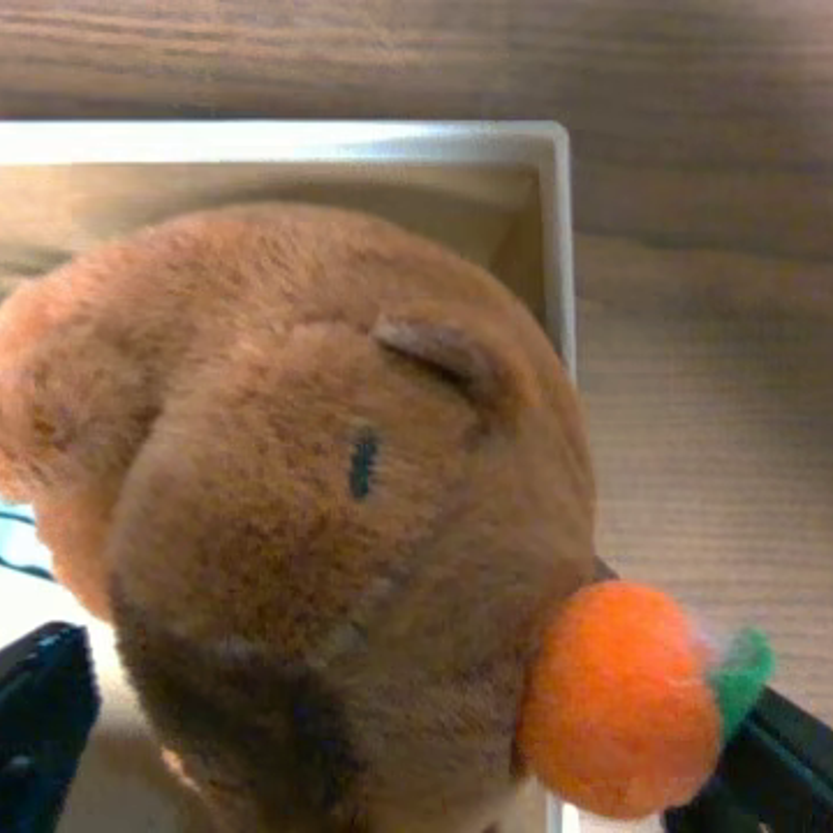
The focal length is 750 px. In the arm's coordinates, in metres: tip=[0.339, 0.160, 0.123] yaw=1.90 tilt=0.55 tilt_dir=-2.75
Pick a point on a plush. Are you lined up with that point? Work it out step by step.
Plush: pixel (271, 417)
Where the gripper would land: (359, 689)
Gap right in the picture ~ -0.011 m
Gap up in the picture ~ 0.033 m
Picture right, in the arm's axes = (cos(yaw), sin(yaw)) = (cos(1.90), sin(1.90)) = (-0.323, 0.946)
Picture up, in the arm's axes = (-sin(yaw), cos(yaw)) = (-0.946, -0.323)
Move = gap right * picture right + gap up * picture up = -0.011 * (-0.323, 0.946) + 0.033 * (-0.946, -0.323) = (-0.028, -0.021) m
New position = tip + move = (0.339, 0.160) + (-0.028, -0.021) = (0.311, 0.139) m
Length of the move = sqrt((-0.028)**2 + (-0.021)**2) = 0.035 m
Lined up (within 0.02 m)? 0.035 >= 0.02, so no
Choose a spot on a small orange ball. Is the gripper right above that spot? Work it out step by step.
Small orange ball: pixel (623, 725)
Where the gripper would land: (359, 689)
Gap right in the picture ~ 0.027 m
Gap up in the picture ~ 0.001 m
Picture right, in the arm's axes = (cos(yaw), sin(yaw)) = (cos(1.90), sin(1.90)) = (-0.323, 0.946)
Picture up, in the arm's axes = (-sin(yaw), cos(yaw)) = (-0.946, -0.323)
Move = gap right * picture right + gap up * picture up = 0.027 * (-0.323, 0.946) + 0.001 * (-0.946, -0.323) = (-0.010, 0.025) m
New position = tip + move = (0.339, 0.160) + (-0.010, 0.025) = (0.329, 0.185) m
Length of the move = sqrt((-0.010)**2 + 0.025**2) = 0.027 m
Lined up (within 0.02 m)? 0.027 >= 0.02, so no
